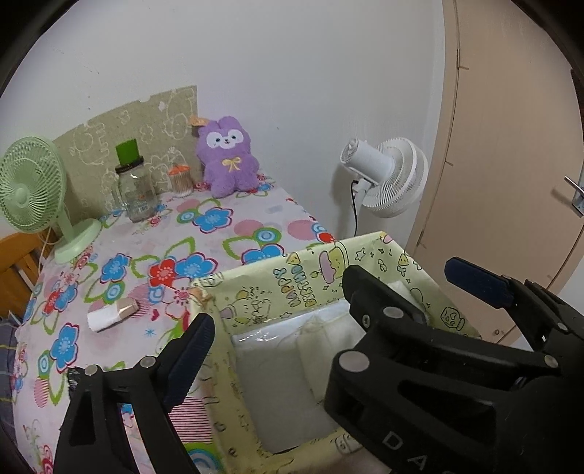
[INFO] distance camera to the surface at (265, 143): 61 cm
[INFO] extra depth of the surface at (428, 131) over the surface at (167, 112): 42 cm
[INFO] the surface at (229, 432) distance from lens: 9 cm
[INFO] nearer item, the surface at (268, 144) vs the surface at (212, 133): The surface at (212, 133)
